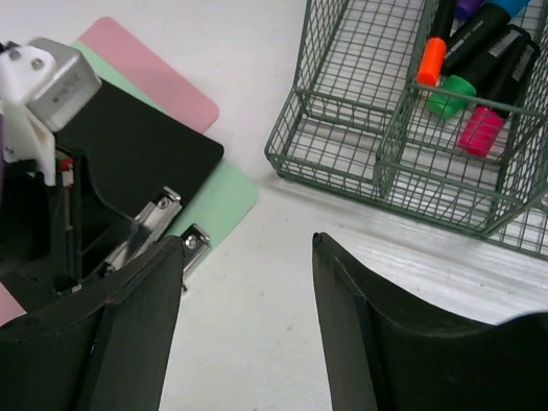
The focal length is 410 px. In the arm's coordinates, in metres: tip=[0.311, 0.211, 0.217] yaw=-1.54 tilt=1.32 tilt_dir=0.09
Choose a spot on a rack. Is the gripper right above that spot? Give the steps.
Rack: at (343, 62)
Going straight down, the gripper lands at: (313, 316)
Gap right in the image ≈ 0.045 m
Gap up in the image ≈ 0.228 m
Image right, in the arm's axes = (cos(yaw), sin(yaw)) = (cos(-1.54), sin(-1.54)) = (0.031, -1.000)
Image up, in the arm's axes = (-sin(yaw), cos(yaw)) = (1.000, 0.031)
Move = gap right × image right + gap up × image up = 0.045 × (0.031, -1.000) + 0.228 × (1.000, 0.031) = (0.229, -0.038) m
Goal = tip + move = (0.311, 0.211) + (0.229, -0.038) = (0.540, 0.173) m
Length of the move = √(0.229² + (-0.038)²) = 0.232 m
Lined up (within 0.02 m)? 0.232 ≥ 0.02, so no
